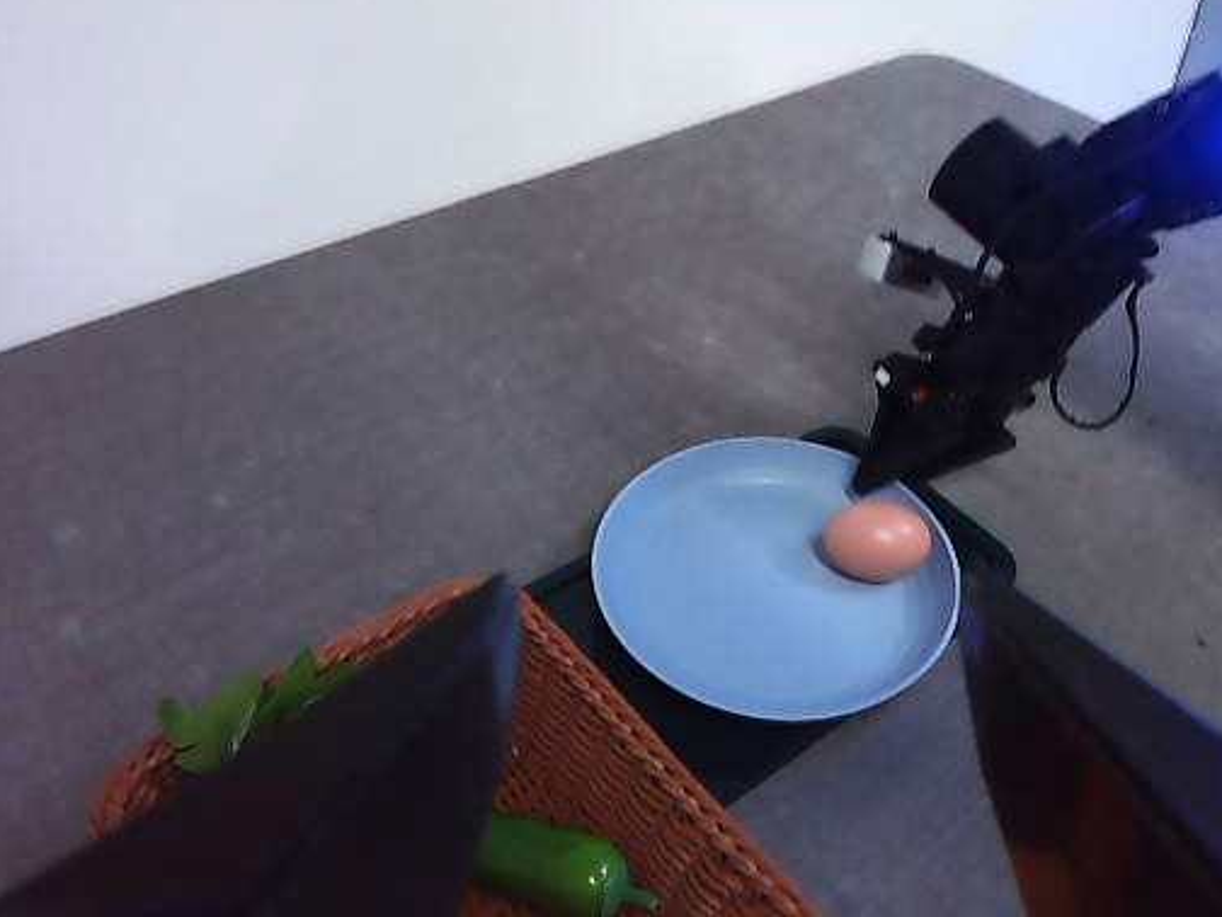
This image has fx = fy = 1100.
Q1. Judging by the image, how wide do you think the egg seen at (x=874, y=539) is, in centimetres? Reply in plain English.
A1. The true width of the egg seen at (x=874, y=539) is 6.2 cm.

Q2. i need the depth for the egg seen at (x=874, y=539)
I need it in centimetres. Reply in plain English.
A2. The z-distance from the camera to the egg seen at (x=874, y=539) is 61.9 cm.

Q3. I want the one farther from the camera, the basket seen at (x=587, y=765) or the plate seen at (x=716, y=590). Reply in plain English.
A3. Between the basket seen at (x=587, y=765) and the plate seen at (x=716, y=590), the greater distance from the camera belongs to the plate.

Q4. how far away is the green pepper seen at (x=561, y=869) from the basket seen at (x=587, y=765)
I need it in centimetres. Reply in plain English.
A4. Measured in 3D, the distance from the basket seen at (x=587, y=765) to the green pepper seen at (x=561, y=869) is 5.0 cm.

